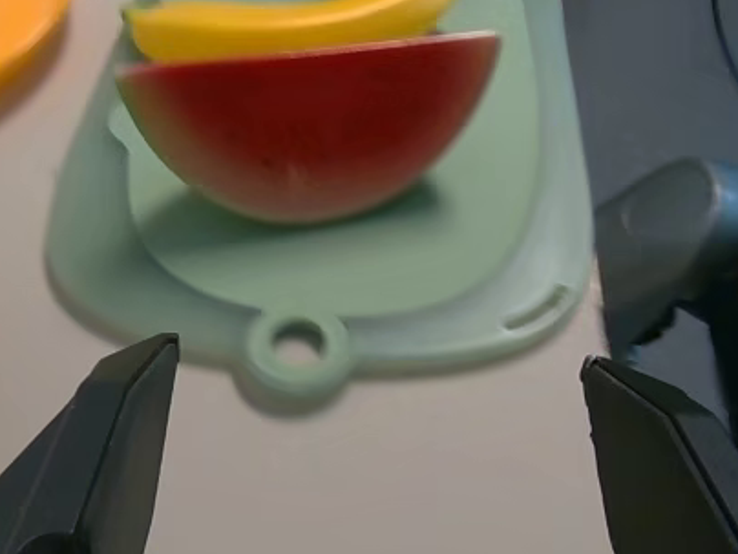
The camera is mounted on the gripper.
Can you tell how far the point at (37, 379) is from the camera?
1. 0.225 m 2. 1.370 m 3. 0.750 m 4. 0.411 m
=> 1
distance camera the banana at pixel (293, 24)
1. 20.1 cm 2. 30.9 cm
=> 2
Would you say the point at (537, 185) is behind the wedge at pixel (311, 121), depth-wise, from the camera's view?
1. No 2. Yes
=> 2
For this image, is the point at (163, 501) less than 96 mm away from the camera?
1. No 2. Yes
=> 1
